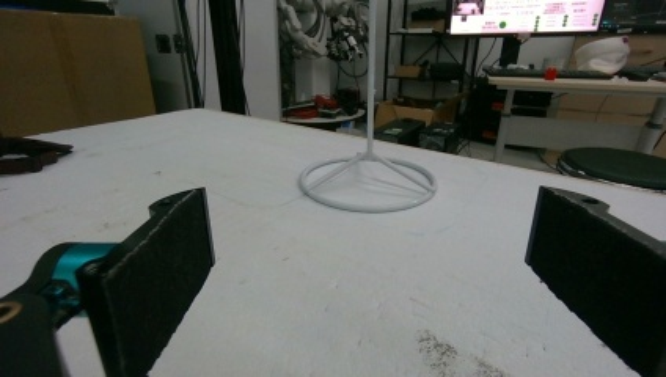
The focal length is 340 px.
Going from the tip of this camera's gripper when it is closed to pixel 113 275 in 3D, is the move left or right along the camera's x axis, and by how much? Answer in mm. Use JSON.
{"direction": "left", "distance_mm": 44}

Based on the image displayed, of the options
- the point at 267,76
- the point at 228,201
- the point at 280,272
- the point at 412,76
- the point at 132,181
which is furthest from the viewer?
the point at 412,76

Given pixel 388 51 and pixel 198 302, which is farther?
pixel 388 51

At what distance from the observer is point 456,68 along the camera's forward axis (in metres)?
2.93

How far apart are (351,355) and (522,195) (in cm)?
24.2

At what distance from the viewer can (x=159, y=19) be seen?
84.61 inches

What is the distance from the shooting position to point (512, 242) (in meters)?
0.24

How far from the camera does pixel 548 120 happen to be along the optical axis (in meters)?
1.59

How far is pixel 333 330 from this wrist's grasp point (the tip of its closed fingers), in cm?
8.9

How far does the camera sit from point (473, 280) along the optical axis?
208 mm

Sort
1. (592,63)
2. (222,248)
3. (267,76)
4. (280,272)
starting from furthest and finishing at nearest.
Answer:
(267,76) → (592,63) → (222,248) → (280,272)

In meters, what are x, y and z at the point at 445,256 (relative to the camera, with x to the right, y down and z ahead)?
(0.076, 0.047, 0.230)

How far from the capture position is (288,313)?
0.599 feet

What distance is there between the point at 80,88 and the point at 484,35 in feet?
6.44

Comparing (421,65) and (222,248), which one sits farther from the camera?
(421,65)

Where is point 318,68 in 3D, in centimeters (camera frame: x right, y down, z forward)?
(-14.4, -115.8, 330.6)

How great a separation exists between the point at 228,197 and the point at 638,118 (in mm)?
2105

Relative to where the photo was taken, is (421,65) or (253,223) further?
(421,65)

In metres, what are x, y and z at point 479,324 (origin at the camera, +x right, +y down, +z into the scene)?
(0.076, 0.071, 0.176)

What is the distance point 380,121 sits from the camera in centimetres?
288.6

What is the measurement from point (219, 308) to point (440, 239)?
15.7 cm

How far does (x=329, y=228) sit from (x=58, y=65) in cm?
195.2

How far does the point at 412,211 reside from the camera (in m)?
0.29

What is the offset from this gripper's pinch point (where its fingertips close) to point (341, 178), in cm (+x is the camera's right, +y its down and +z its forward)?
(0.0, -1.6, 24.4)

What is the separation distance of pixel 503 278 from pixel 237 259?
16.9 centimetres

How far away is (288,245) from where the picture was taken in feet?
0.79

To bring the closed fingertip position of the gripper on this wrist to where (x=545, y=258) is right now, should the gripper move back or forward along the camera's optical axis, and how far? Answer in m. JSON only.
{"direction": "back", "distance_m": 0.024}
